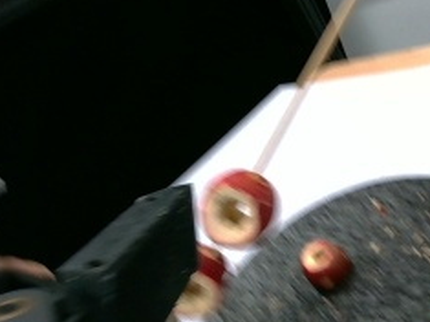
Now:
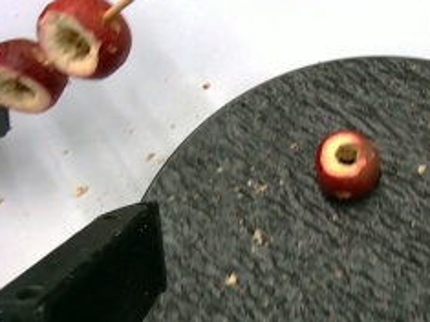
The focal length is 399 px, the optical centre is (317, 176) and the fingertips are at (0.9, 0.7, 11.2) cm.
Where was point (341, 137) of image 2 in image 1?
[314, 248]
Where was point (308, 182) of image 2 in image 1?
[306, 288]
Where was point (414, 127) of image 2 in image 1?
[365, 227]
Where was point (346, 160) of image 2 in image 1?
[320, 259]
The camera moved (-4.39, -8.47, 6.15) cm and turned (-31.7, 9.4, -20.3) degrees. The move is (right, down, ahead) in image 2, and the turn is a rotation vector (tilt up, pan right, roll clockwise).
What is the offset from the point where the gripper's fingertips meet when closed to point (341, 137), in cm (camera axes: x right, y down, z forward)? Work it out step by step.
Same point in image 1: (314, 248)
Lens distortion: small
Without the rotation = (314, 248) rotated by (31.7, -9.4, 20.3) degrees = (260, 4)
Parallax in y = 4 - 137 = -133 px
Pixels from centre = 4 - 176 = -172 px
Depth = (focal length × move down - pixels from centre × move ahead) / parallax = (399 × (-8.47) - (-172) × 6.15) / (-133) = (-3379.53 - (-1057.8)) / (-133) = -2321.73 / (-133) = 17.5 cm
Right of the camera = (x - centre x) × depth / focal length = (341 - 317) × 17.5 / 399 = 1.1 cm
Down from the camera = (y - centre y) × depth / focal length = (137 - 176) × 17.5 / 399 = -1.7 cm
From the fingertips = (right, down, depth) - fingertips = (1.1, -1.7, 17.5) - (0.9, 0.7, 11.2) = (0.2, -2.4, 6.3) cm
If I closed now, would that point be between the fingertips? no
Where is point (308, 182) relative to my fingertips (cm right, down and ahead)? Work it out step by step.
Same point in image 1: (306, 288)
Lens distortion: small
Without the rotation = (306, 288) rotated by (31.7, -9.4, 20.3) degrees = (240, 42)
Parallax in y = 42 - 182 = -140 px
Pixels from centre = 42 - 176 = -134 px
Depth = (focal length × move down - pixels from centre × move ahead) / parallax = (399 × (-8.47) - (-134) × 6.15) / (-140) = (-3379.53 - (-824.1)) / (-140) = -2555.43 / (-140) = 18.3 cm
Right of the camera = (x - centre x) × depth / focal length = (308 - 317) × 18.3 / 399 = -0.4 cm
Down from the camera = (y - centre y) × depth / focal length = (182 - 176) × 18.3 / 399 = 0.3 cm
From the fingertips = (right, down, depth) - fingertips = (-0.4, 0.3, 18.3) - (0.9, 0.7, 11.2) = (-1.3, -0.4, 7.1) cm
If I closed now, would that point be between the fingertips? no
